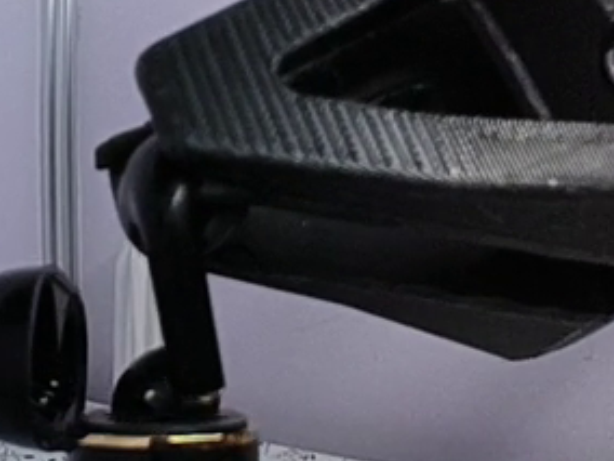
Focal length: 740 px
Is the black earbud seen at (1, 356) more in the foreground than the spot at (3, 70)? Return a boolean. True
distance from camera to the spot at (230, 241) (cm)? 9.3 centimeters
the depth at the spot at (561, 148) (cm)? 8.4 centimeters
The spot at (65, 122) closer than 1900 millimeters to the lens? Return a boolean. True
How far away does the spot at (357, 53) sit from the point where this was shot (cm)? 10.0 centimeters
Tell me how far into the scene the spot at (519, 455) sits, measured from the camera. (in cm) 68.1 centimeters
